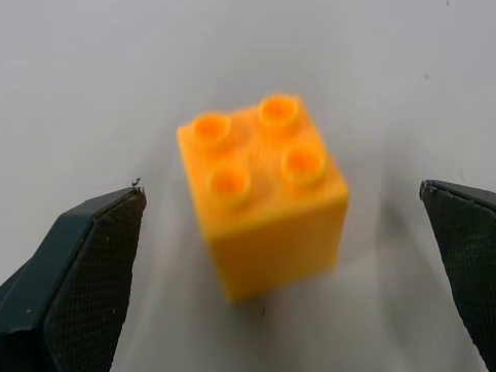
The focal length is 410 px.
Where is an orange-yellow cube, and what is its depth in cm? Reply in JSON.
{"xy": [268, 188], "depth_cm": 9.1}
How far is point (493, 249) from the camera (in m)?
0.072
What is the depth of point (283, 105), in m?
0.104
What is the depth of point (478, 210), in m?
0.077
